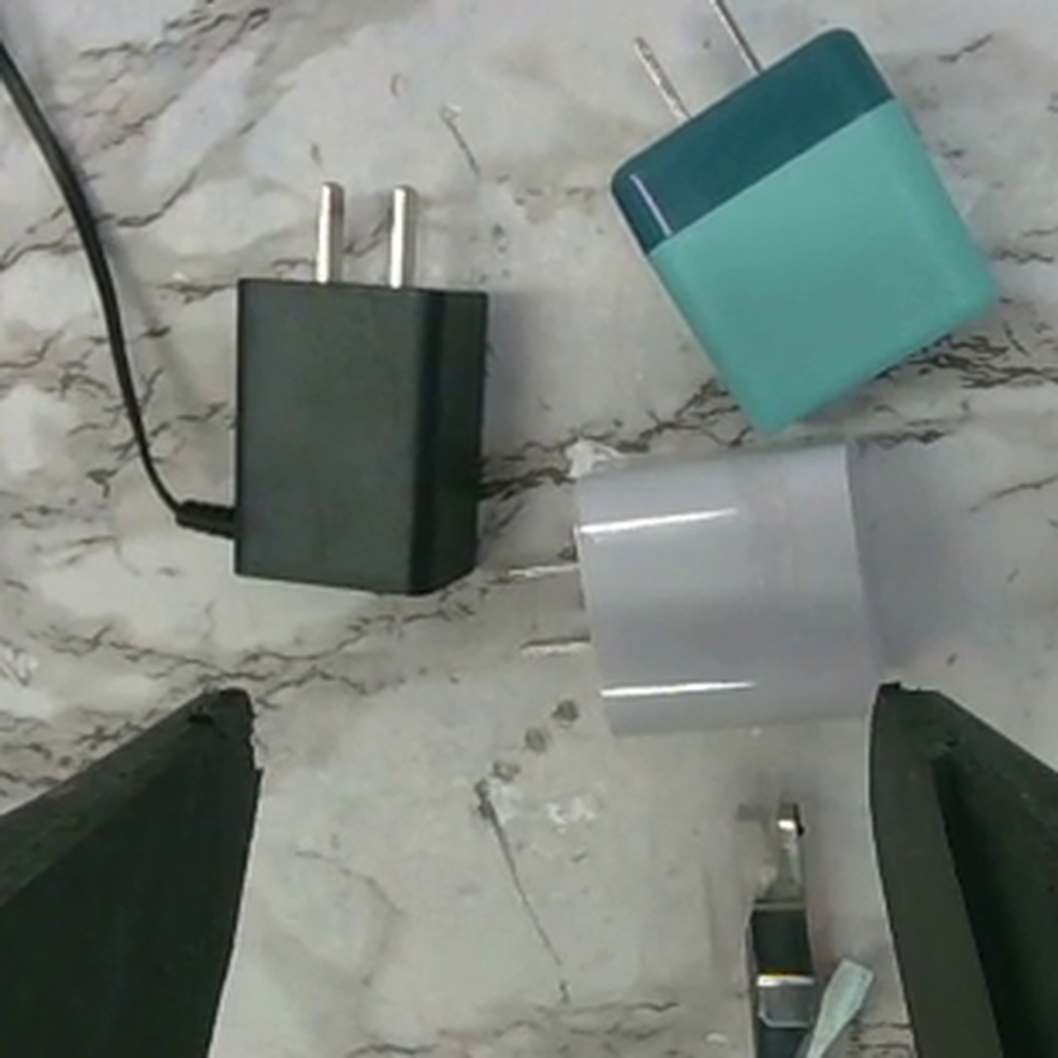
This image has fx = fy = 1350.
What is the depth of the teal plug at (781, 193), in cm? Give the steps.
Physical span ≈ 4.0 cm
Endpoints: (658, 268), (908, 117)
Apparent span = √((908 − 658)² + (268 − 117)²) = 292 px
Depth = focal length × physical span / apparent span = 1350 × 4.0 / 292 = 18.5 cm
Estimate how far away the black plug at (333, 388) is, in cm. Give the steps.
Physical span ≈ 3.9 cm
Endpoints: (237, 387), (484, 392)
Apparent span = √((484 − 237)² + (392 − 387)²) = 247 px
Depth = focal length × physical span / apparent span = 1350 × 3.9 / 247 = 21.3 cm
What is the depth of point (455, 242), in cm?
22.7
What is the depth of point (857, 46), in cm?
18.5
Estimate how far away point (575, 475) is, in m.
0.229
